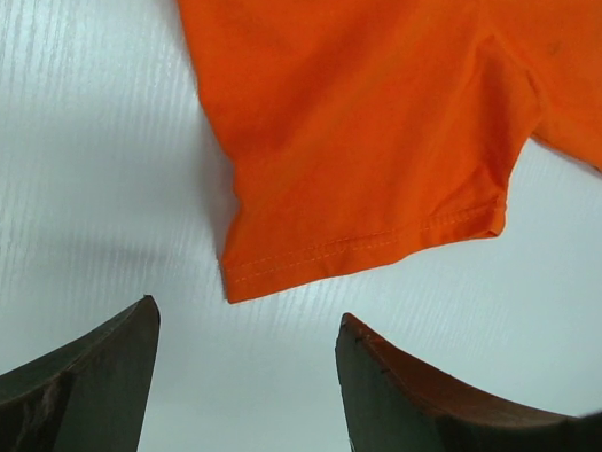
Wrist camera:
<question>Find: distance between gripper tips and the sleeve located at (370, 156). Round it.</question>
<answer>0.11m.</answer>
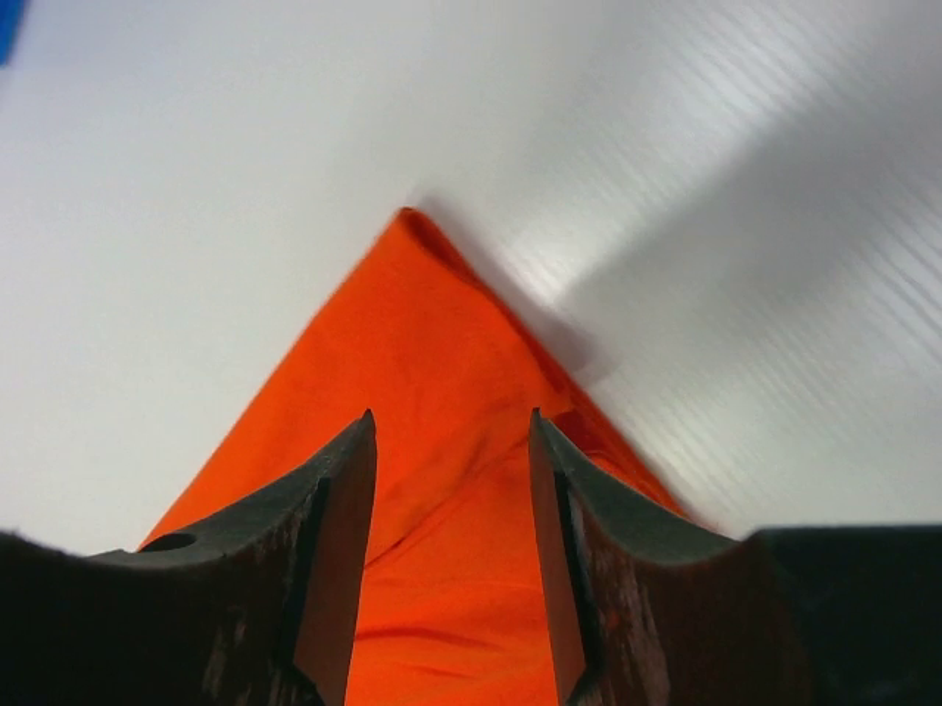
<question>Find: distance between gripper tips and the cloth located at (429, 369). Round it.</question>
<answer>0.08m.</answer>
